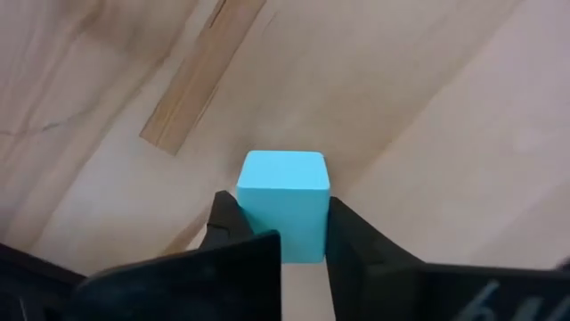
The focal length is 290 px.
gripper aperture needed for the cyan cube?
Approx. 28 mm

What's the real length of the cyan cube, longest dimension?
Approx. 42 mm

Depth of the cyan cube from the viewer?
Approx. 93 mm

